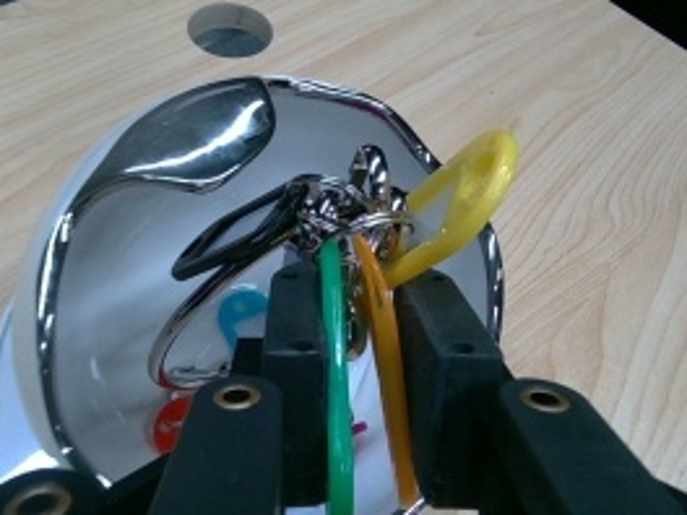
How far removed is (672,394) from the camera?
0.26 m

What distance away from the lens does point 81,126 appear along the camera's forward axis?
274 mm

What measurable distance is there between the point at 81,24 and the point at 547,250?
28.0 cm

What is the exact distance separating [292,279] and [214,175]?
38 mm

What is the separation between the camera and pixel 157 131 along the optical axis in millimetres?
128

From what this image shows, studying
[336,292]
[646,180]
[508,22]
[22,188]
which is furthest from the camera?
[508,22]

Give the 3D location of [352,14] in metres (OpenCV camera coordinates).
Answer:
(0.005, -0.153, 0.362)

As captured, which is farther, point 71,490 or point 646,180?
point 646,180

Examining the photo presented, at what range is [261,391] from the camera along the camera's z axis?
0.07 m

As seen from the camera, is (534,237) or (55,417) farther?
(534,237)

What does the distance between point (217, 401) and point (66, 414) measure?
0.211ft

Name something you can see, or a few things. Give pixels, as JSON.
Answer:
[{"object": "green tag", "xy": [336, 396]}, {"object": "yellow tag", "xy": [464, 198]}, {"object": "orange tag", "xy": [386, 383]}]

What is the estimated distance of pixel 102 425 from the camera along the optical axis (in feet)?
0.39

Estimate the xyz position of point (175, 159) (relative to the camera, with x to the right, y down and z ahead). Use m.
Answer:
(-0.038, -0.022, 0.125)

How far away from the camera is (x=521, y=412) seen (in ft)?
0.23

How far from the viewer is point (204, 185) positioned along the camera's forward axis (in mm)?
126

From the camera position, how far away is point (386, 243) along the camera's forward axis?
4.48 inches

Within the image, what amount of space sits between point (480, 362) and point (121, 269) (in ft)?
0.30
